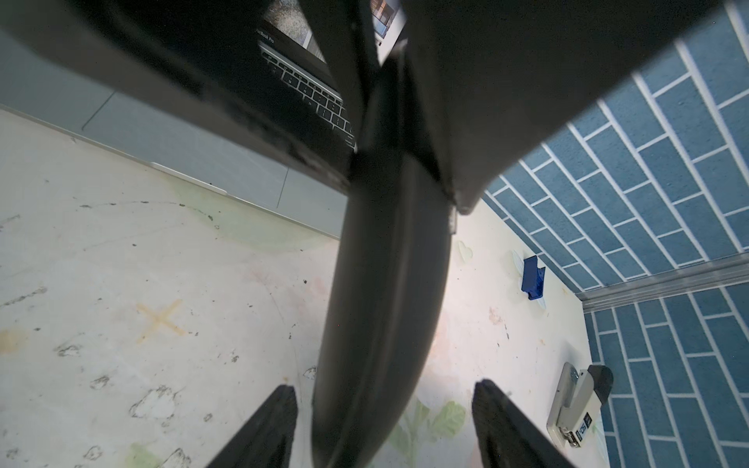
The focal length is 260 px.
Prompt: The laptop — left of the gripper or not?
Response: yes

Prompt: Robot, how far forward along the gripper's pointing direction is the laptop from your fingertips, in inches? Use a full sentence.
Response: Looking down the gripper's axis, the fingertips are behind the laptop by 13.9 in.

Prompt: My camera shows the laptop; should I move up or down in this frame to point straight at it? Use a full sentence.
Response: The gripper, to aim squarely at the laptop, must move in the image up.

